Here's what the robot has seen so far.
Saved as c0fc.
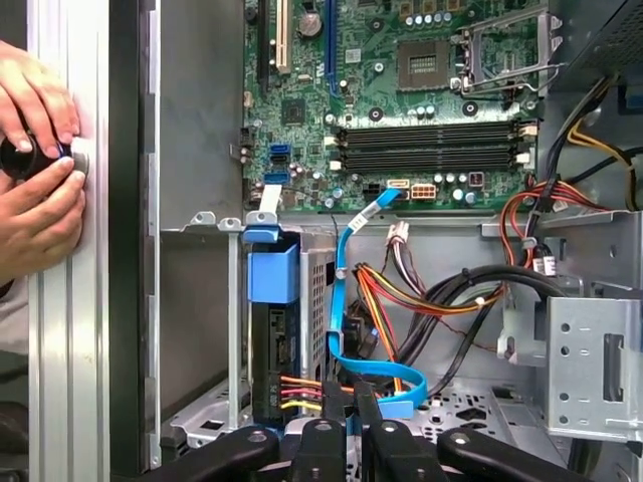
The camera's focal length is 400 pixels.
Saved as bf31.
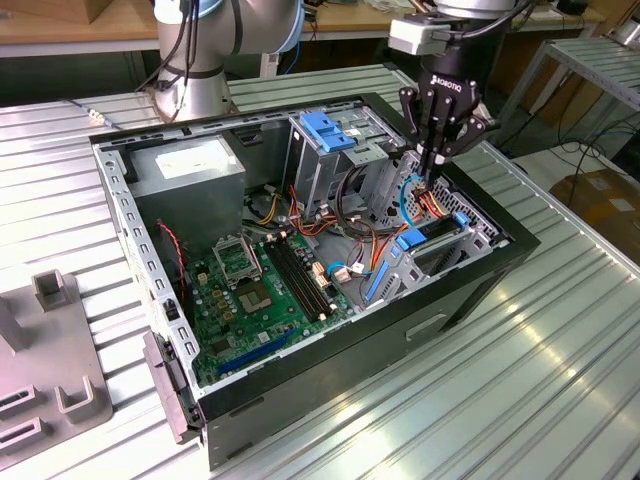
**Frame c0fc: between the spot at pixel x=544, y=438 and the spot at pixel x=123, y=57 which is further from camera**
The spot at pixel x=544, y=438

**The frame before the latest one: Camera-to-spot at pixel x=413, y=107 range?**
328 mm

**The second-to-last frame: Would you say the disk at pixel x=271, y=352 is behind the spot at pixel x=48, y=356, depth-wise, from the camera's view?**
No

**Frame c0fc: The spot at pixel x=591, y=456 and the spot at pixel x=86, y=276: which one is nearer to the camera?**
The spot at pixel x=591, y=456

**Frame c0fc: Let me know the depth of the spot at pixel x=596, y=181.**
305 mm

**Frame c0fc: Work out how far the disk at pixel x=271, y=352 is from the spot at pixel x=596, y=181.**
278 mm

